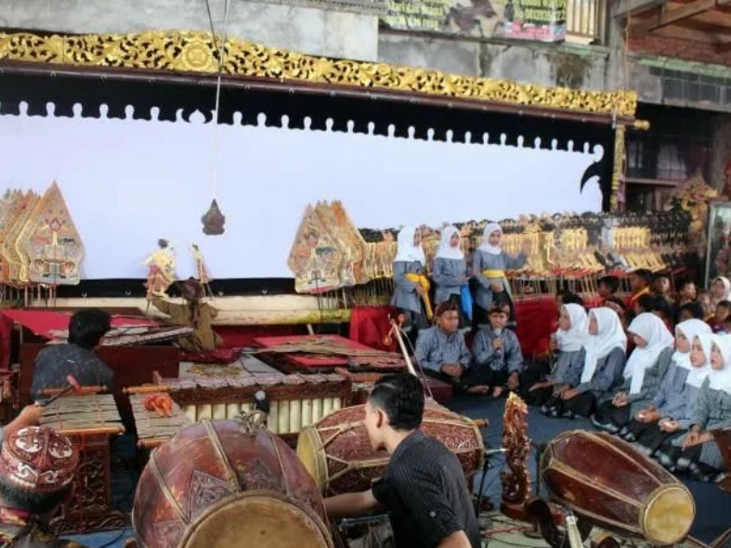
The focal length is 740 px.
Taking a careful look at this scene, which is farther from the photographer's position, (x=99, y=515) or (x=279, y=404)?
(x=279, y=404)

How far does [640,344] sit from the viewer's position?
6.34 metres

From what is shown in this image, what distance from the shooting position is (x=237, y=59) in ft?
24.9

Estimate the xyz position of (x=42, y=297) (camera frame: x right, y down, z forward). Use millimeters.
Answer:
(-3066, 225, 7088)

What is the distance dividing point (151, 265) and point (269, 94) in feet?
7.21

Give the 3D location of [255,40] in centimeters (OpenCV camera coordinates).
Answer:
(-113, -241, 767)

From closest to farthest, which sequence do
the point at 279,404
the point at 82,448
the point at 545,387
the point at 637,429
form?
the point at 82,448, the point at 279,404, the point at 637,429, the point at 545,387

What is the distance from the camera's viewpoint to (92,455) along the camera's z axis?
3.73m

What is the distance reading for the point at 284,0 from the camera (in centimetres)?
768

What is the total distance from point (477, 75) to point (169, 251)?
4.36m

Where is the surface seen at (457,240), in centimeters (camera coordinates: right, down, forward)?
(103, -38, 832)

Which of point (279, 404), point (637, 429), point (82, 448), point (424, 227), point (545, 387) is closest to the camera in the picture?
point (82, 448)

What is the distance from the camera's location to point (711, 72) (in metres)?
11.0

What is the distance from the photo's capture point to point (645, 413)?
5.77 m

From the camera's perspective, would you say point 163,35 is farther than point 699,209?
No

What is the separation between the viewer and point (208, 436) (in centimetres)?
249

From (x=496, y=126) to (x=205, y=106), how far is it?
11.9 feet

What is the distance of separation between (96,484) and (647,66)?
31.1 ft

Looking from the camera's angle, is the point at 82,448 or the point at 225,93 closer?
the point at 82,448

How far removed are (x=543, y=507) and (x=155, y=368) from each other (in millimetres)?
2769

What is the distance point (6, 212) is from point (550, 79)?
21.7 ft

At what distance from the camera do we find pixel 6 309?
6.62m

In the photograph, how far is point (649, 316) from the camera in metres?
6.37
